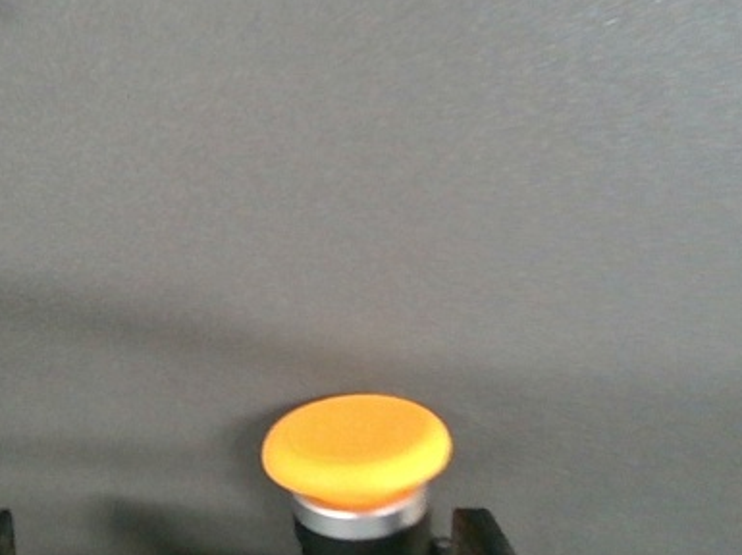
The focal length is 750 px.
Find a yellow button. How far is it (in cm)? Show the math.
Position in the image: (345, 451)
Edge pixels: (263, 452), (450, 452)
Apparent size = 450 - 263 = 187 px
Physical size ~ 4.0 cm
Depth = focal length * physical size / apparent size = 750 * 4.0 / 187 = 16.0 cm
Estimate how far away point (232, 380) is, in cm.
17.6
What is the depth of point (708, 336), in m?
0.174
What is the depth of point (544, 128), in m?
0.166
